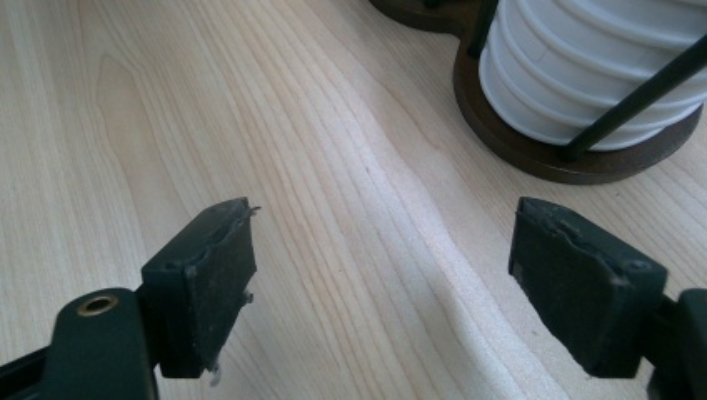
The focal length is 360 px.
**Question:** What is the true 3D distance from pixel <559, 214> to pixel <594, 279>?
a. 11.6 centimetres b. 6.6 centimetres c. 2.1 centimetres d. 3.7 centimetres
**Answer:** c.

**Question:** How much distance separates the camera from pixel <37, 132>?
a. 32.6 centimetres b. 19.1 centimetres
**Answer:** b.

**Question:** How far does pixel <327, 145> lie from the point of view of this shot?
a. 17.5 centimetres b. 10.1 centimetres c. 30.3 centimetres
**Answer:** a.

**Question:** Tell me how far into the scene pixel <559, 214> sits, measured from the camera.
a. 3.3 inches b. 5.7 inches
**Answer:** a.

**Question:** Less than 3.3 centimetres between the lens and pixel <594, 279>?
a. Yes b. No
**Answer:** b.

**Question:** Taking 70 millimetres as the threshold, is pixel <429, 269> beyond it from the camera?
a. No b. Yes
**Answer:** b.

